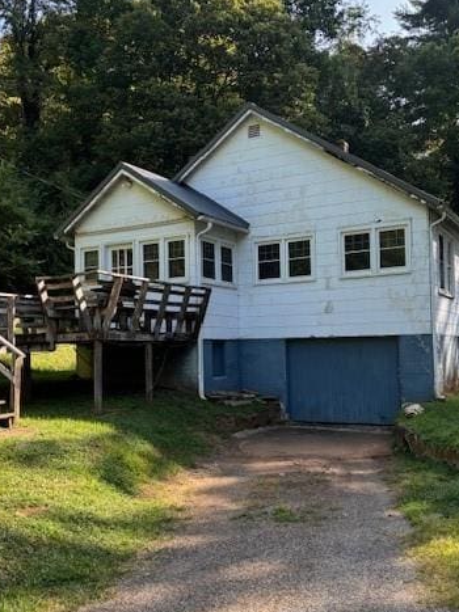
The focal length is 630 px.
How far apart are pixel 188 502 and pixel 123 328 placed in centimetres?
597

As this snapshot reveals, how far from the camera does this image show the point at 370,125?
104 feet

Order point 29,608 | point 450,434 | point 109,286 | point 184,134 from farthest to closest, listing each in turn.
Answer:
point 184,134 > point 109,286 > point 450,434 > point 29,608

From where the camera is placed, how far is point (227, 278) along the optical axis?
16664 millimetres

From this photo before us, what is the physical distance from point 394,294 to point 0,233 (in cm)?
1485

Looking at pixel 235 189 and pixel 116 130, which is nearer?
pixel 235 189

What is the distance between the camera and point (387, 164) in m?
30.5

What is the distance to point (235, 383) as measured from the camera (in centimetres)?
1668

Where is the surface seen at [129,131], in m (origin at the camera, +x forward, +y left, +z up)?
(28.67, 4.47, 7.80)

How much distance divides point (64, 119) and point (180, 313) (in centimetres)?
1979

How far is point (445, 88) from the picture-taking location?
32.1 metres

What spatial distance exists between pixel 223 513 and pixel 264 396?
858 cm

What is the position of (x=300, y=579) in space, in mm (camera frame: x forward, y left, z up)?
(5217, -604, -2320)

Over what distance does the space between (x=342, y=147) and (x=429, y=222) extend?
376 centimetres

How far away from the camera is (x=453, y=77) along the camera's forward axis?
32.0 metres

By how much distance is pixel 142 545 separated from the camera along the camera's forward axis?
6350 mm

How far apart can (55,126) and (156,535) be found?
27.6 meters

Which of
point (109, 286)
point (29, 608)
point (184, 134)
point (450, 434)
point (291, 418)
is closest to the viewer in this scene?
point (29, 608)

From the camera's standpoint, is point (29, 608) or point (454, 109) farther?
point (454, 109)

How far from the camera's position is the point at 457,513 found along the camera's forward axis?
6780 mm

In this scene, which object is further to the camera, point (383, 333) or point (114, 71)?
point (114, 71)

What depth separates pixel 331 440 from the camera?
519 inches

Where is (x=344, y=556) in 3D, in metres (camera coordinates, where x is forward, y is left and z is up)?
(5.78, -1.08, -2.35)
